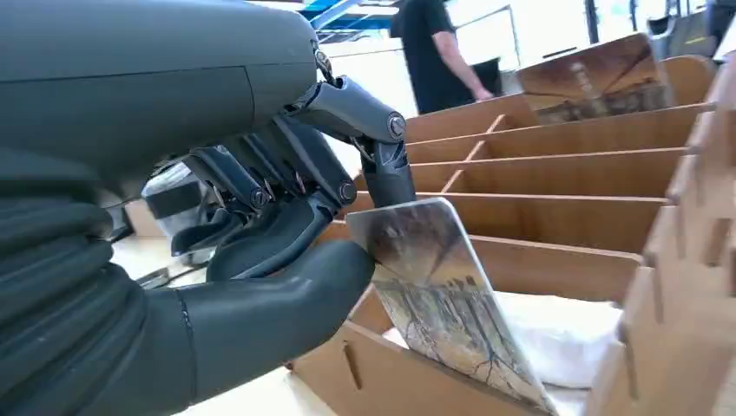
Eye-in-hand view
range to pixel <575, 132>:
19 cm
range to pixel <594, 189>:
17 cm
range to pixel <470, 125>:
26 cm
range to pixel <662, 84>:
16 cm
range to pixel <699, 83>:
16 cm
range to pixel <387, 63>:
53 cm
